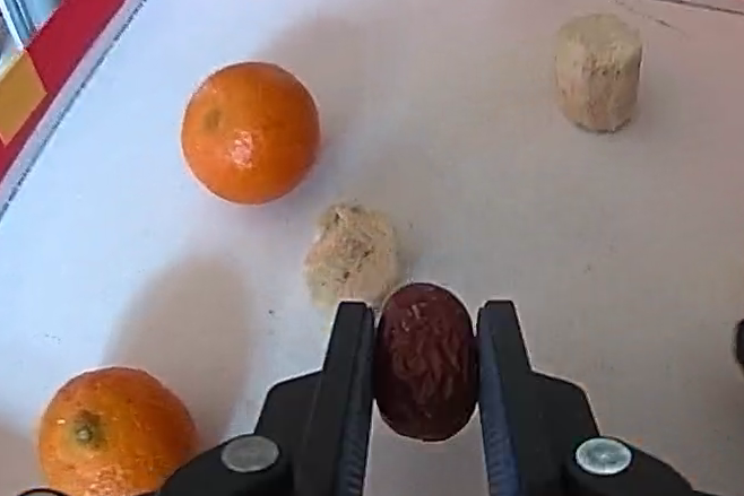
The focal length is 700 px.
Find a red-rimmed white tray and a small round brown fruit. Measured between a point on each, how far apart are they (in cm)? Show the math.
Red-rimmed white tray: pixel (60, 244), depth ≈ 16.4 cm
Small round brown fruit: pixel (424, 382), depth ≈ 10.9 cm
Difference in the image plane ≈ 9.6 cm
Depth difference = 16.4 - 10.9 = 5.5 cm
Straight-line distance = √(difference in the image plane² + depth difference²) = √(9.6² + 5.5²) = 11.1 cm
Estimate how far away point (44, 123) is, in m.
0.188
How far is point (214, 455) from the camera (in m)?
0.077
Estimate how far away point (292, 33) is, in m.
0.227
